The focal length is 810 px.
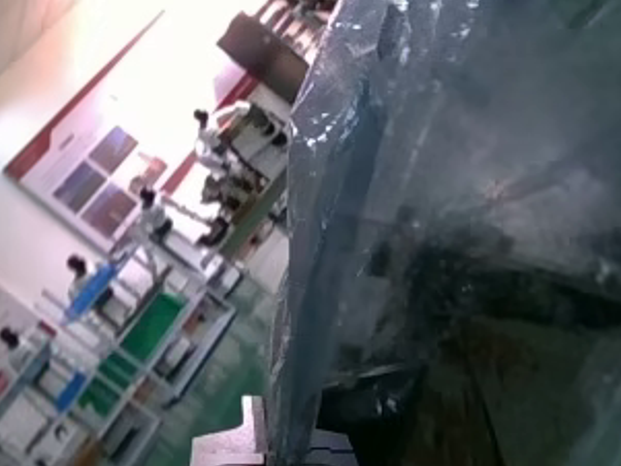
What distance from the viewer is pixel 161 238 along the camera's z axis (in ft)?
23.423

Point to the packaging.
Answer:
[508, 108]

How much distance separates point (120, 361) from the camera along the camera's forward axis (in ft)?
22.744

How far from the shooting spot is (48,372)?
7.086 metres

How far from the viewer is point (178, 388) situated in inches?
274.49

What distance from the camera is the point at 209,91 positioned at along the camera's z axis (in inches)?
345.95

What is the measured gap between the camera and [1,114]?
814.9 cm

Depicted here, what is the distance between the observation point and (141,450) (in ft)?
22.567

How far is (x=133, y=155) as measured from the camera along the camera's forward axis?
8.341 m
